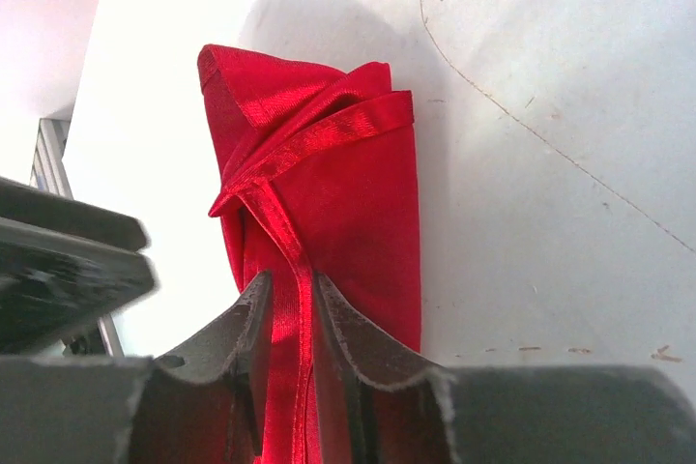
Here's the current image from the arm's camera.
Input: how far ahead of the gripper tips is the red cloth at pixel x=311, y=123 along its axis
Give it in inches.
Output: Close to 1.2 inches.
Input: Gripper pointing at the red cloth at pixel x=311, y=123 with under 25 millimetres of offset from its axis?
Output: No.
